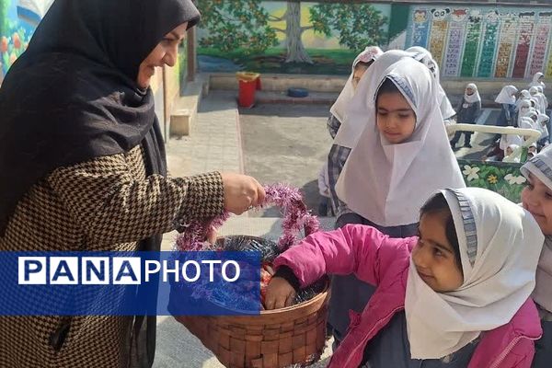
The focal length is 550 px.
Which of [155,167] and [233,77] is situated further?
[233,77]

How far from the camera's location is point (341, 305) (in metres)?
2.22

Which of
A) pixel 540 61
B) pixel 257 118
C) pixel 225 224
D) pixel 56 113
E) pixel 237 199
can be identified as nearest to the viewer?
pixel 56 113

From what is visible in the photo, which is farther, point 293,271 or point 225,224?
point 225,224

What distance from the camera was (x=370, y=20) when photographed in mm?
11312

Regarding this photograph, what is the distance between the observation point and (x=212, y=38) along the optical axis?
439 inches

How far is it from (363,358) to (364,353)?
2 centimetres

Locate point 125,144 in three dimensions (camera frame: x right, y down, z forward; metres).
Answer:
(-0.40, -0.10, 1.48)

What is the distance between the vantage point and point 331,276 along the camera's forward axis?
187 cm

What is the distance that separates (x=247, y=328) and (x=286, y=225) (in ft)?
1.60

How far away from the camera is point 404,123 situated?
222cm

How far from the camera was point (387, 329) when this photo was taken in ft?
5.73

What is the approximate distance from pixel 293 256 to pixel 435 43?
10705mm

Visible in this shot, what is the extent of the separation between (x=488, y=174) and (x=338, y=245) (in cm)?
226

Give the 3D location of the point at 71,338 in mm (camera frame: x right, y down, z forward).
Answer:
(-577, 434, 1558)

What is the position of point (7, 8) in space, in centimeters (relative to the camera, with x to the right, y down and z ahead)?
(-133, -87, 274)

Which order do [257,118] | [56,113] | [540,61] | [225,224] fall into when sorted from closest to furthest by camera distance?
[56,113] < [225,224] < [257,118] < [540,61]

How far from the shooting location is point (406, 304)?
161cm

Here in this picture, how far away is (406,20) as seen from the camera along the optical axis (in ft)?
37.0

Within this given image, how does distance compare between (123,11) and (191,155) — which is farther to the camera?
(191,155)

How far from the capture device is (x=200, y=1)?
35.4 ft

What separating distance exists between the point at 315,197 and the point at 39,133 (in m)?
5.17

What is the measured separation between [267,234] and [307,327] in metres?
2.23
